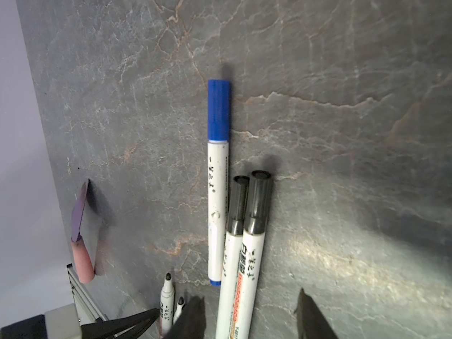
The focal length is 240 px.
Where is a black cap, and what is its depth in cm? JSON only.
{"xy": [262, 178], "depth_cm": 13.4}
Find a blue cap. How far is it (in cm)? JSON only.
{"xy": [219, 86], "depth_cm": 14.1}
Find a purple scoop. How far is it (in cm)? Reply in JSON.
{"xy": [78, 209], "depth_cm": 37.6}
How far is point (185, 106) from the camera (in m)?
0.182
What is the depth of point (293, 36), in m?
0.117
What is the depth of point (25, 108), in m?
0.513
